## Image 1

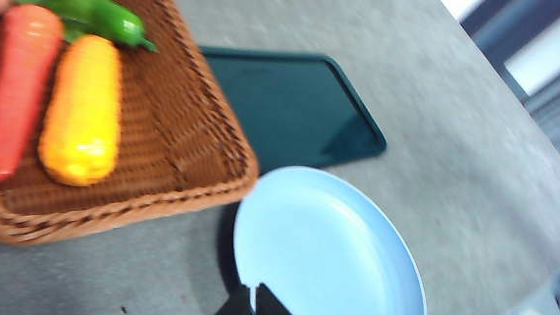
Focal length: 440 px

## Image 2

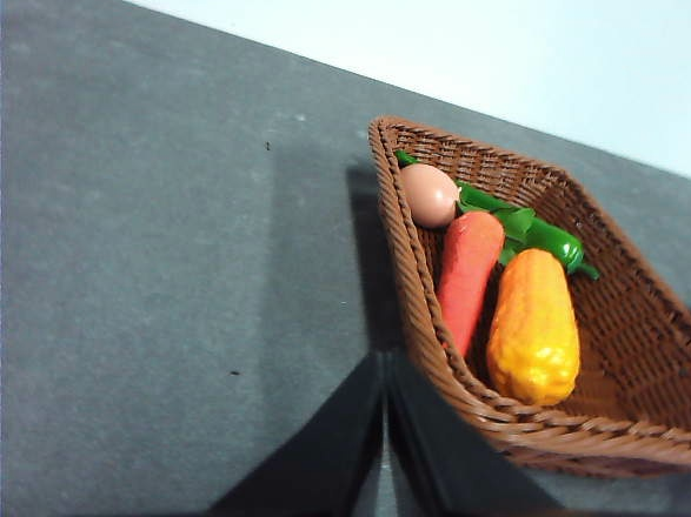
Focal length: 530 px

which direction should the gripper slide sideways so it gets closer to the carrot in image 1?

Left.

